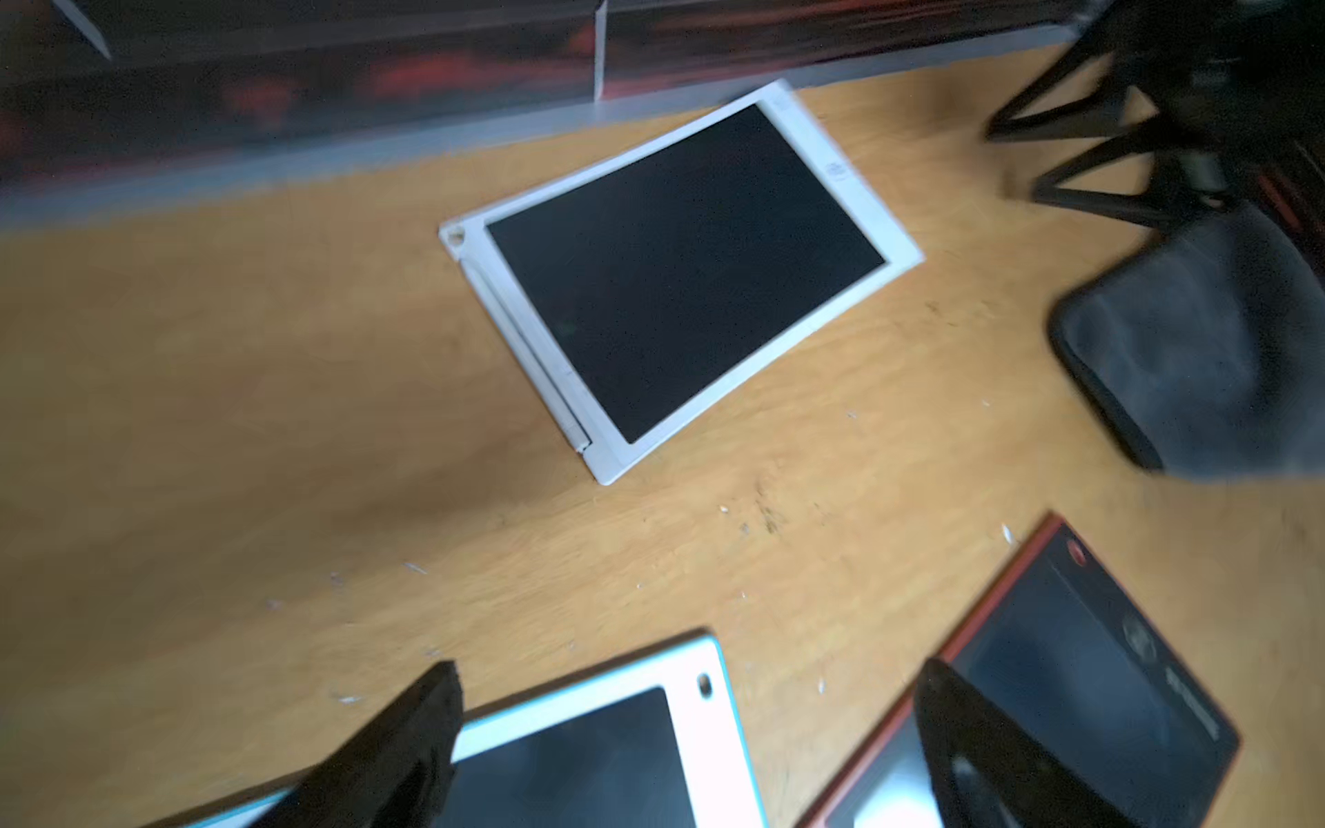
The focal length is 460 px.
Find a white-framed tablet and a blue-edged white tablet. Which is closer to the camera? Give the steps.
White-framed tablet: at (680, 265), depth ≈ 27.2 cm
Blue-edged white tablet: at (610, 737), depth ≈ 19.6 cm
Depths: 19.6 < 27.2
Answer: blue-edged white tablet
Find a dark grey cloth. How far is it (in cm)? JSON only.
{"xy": [1205, 345], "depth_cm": 30.3}
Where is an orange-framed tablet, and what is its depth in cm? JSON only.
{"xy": [1075, 682], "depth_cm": 24.2}
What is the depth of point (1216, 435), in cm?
28.9
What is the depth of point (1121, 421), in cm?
28.8
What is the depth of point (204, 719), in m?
0.17
